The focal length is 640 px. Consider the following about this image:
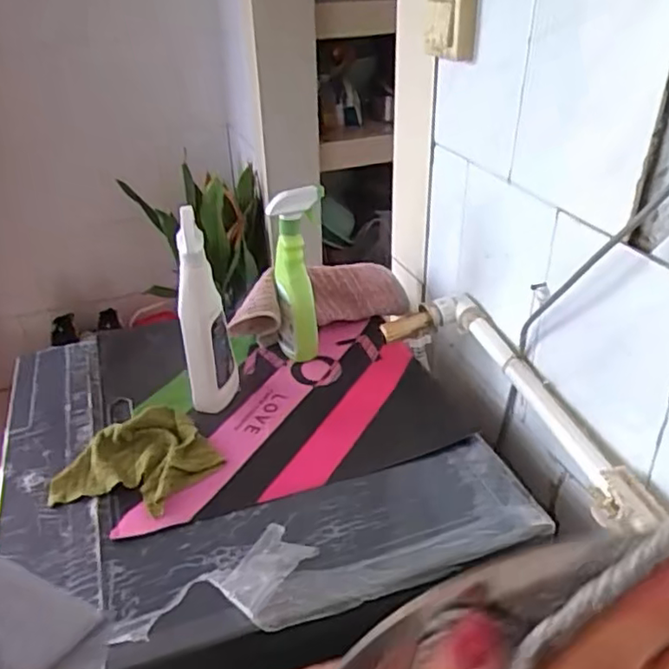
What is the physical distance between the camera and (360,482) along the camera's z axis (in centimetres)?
73.1

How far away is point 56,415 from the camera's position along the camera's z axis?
2.698 ft

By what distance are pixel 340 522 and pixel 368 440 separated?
13.8 centimetres

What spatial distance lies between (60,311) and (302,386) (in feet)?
4.836

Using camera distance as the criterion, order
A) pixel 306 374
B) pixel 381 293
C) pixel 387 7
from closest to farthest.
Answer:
1. pixel 306 374
2. pixel 381 293
3. pixel 387 7

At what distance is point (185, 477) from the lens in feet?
2.382

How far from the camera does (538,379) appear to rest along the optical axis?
753 mm

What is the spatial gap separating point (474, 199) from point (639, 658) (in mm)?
720

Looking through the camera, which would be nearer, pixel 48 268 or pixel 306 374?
pixel 306 374

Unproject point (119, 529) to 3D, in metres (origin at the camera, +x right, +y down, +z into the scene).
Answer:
(-0.227, 0.206, 0.672)

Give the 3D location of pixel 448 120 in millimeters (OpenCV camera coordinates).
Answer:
(152, -285, 849)

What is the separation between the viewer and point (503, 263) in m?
0.803

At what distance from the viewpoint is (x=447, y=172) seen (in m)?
0.896

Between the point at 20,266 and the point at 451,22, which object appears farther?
the point at 20,266

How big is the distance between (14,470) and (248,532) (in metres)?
0.300

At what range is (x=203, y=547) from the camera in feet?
2.167

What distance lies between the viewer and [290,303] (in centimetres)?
89.0

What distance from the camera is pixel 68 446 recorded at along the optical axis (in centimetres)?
77.7

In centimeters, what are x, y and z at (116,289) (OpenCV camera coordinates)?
(-70.1, -14.4, 204.8)

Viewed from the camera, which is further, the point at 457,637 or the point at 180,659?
the point at 180,659

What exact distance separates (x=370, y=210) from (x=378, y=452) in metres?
1.436

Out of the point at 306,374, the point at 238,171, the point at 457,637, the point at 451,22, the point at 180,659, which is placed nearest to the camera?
the point at 457,637

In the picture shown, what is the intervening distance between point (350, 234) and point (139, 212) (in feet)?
2.313
